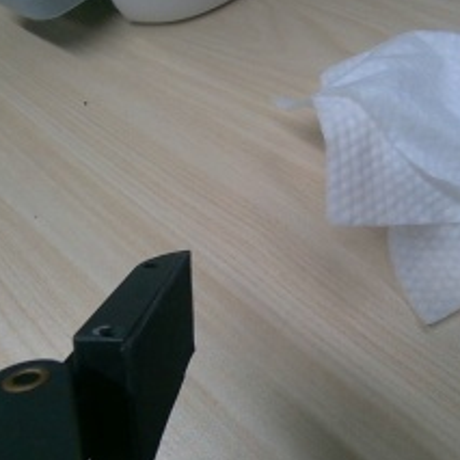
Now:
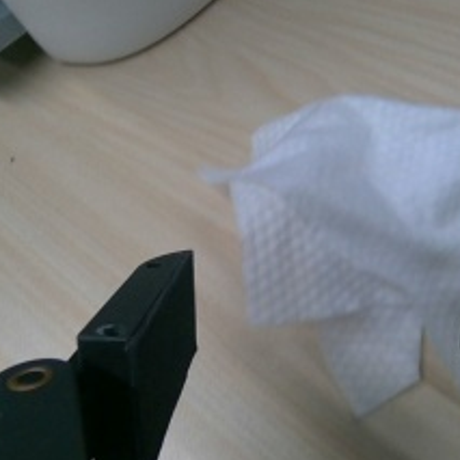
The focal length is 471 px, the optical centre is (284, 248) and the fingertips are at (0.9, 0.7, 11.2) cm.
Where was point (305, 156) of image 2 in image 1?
[386, 73]
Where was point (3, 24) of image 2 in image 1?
out of view
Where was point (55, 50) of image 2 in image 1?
[127, 9]
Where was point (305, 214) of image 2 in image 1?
[385, 125]
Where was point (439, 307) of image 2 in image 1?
out of view
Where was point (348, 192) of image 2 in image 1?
[426, 107]
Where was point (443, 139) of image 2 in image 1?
out of view
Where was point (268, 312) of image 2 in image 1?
[349, 212]
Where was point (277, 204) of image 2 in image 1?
[359, 114]
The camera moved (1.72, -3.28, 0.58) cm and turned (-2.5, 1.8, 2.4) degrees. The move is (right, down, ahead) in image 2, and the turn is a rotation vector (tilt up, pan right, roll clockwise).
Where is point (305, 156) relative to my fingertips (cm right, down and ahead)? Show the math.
In image 1: (386, 73)
Lens distortion: small
With the camera's turn undone = (386, 73) rotated by (2.5, -1.8, -2.4) degrees = (364, 46)
Disparity in y = 46 - 156 = -110 px
Pixels from centre = 46 - 248 = -202 px
Depth = (focal length * move down - pixels from centre * move ahead) / disparity = (471 * (-3.28) - (-202) * 0.58) / (-110) = (-1544.88 - (-117.16)) / (-110) = -1427.72 / (-110) = 13.0 cm
Right of the camera = (x - centre x) * depth / focal length = (305 - 284) * 13.0 / 471 = 0.6 cm
Down from the camera = (y - centre y) * depth / focal length = (156 - 248) * 13.0 / 471 = -2.5 cm
From the fingertips = (right, down, depth) - fingertips = (0.6, -2.5, 13.0) - (0.9, 0.7, 11.2) = (-0.3, -3.2, 1.8) cm
If I closed now, would that point be between the fingertips? no
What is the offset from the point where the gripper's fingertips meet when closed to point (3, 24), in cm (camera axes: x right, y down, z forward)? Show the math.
In image 1: out of view, so can't triangulate
Depth ≈ 19.8 cm
Right of the camera = (x - centre x) * depth / focal length = (3 - 284) * 19.8 / 471 = -11.8 cm
Down from the camera = (y - centre y) * depth / focal length = (24 - 248) * 19.8 / 471 = -9.4 cm
From the fingertips = (right, down, depth) - fingertips = (-11.8, -9.4, 19.8) - (0.9, 0.7, 11.2) = (-12.7, -10.1, 8.6) cm
If I closed now, would that point be between the fingertips? no
